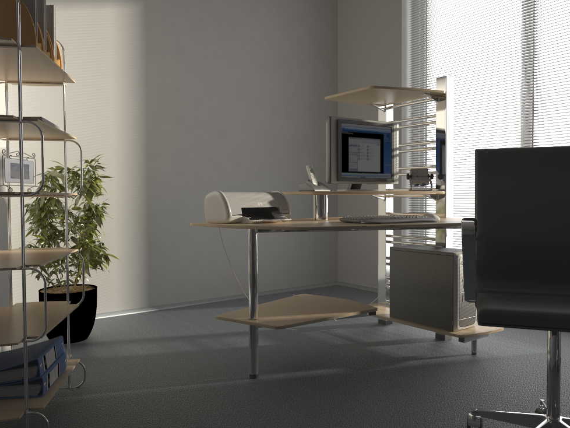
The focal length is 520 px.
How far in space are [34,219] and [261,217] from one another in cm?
129

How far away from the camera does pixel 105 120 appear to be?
3.71m

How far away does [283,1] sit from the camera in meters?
4.62

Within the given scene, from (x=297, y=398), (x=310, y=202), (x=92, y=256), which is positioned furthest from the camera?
(x=310, y=202)

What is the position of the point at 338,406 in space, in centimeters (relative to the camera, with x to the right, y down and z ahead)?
(22, 79, 212)

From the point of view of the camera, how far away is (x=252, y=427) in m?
1.93

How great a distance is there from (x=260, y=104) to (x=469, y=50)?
1.75 meters

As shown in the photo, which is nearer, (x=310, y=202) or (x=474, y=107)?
(x=474, y=107)

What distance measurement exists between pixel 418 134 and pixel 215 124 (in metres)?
1.73

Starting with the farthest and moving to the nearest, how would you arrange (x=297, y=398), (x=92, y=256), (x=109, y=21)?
(x=109, y=21) → (x=92, y=256) → (x=297, y=398)

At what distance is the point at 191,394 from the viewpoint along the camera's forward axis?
226cm

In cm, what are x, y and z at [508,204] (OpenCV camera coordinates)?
(84, -3, 195)

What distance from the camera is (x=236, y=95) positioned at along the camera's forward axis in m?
4.36

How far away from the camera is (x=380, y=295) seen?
3.48 m

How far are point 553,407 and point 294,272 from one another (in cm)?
316

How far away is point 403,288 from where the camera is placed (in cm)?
302

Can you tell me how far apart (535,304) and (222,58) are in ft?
11.2

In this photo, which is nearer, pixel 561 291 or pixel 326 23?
pixel 561 291

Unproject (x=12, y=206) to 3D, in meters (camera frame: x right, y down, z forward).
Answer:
(-1.78, -0.05, 3.37)

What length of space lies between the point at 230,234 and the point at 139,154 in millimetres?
1004

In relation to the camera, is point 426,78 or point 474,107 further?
point 426,78

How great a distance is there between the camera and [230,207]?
2482 mm

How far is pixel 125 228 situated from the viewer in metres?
3.81
